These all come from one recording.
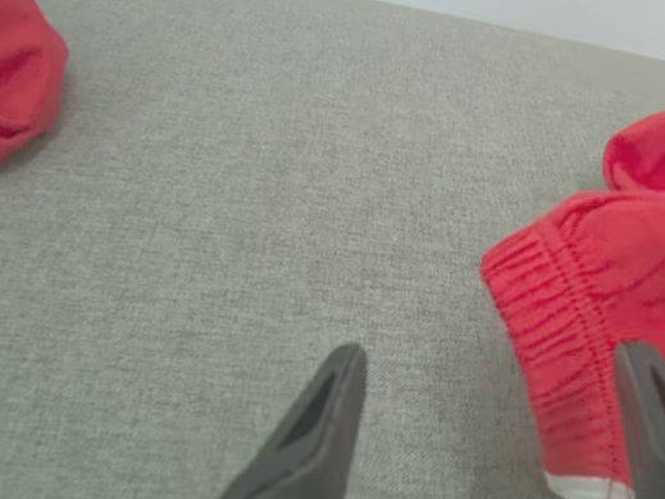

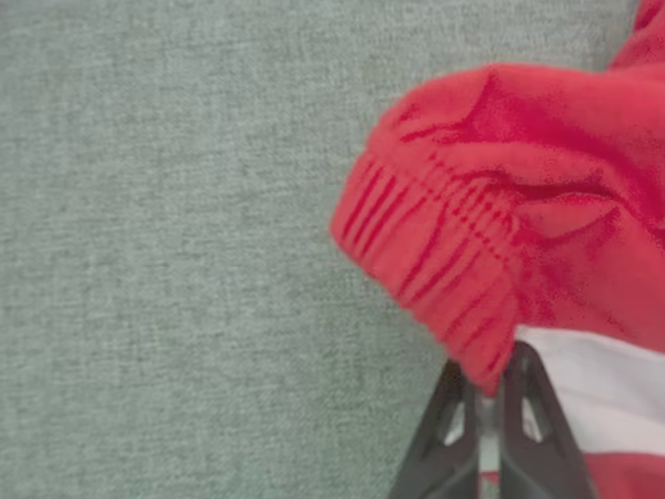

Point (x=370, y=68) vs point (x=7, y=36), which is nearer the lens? point (x=370, y=68)
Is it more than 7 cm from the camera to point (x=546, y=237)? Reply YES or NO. YES
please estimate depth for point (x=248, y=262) roughly 14.5 cm
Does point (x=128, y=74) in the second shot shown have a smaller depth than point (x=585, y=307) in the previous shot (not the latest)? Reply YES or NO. NO
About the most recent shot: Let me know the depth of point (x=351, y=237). roughly 10.8 cm
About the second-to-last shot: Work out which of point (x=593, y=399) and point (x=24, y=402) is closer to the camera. point (x=593, y=399)
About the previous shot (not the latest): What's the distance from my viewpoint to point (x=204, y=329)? roughly 17.9 cm
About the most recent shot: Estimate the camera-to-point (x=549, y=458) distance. roughly 7.3 cm
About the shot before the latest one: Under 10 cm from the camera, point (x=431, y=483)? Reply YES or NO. NO
